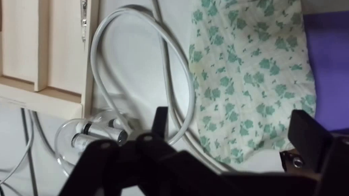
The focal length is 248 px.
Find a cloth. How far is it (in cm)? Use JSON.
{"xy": [250, 58], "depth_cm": 32.8}
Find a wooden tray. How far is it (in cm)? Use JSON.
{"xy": [43, 28], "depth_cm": 40.1}
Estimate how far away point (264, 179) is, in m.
0.09
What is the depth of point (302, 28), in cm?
30.1
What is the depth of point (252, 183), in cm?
9.1
